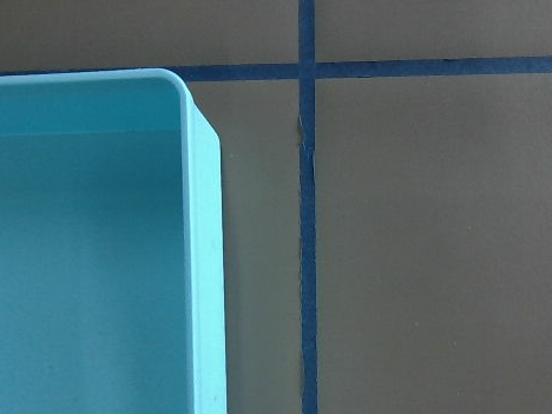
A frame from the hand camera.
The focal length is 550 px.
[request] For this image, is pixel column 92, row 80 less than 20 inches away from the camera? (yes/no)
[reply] Yes.
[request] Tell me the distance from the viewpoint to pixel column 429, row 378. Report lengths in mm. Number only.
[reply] 337
